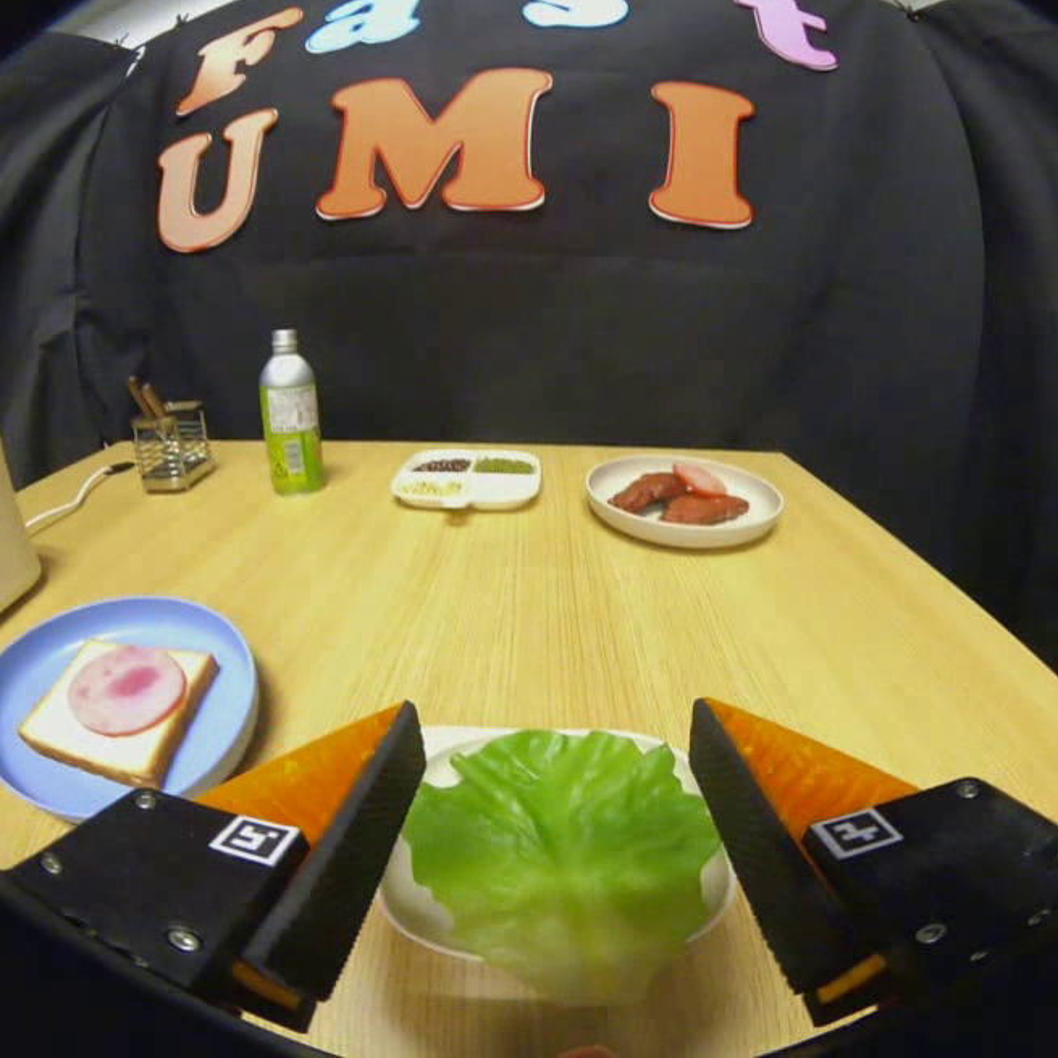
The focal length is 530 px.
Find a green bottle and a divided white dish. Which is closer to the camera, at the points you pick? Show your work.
Green bottle: at (293, 415), depth ≈ 51.2 cm
Divided white dish: at (466, 478), depth ≈ 57.3 cm
Depths: 51.2 < 57.3
Closer: green bottle
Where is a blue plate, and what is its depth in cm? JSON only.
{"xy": [220, 703], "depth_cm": 22.7}
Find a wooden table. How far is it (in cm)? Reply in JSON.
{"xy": [511, 606], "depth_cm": 36.7}
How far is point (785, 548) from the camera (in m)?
0.465
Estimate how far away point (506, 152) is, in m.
0.618
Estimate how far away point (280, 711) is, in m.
0.239
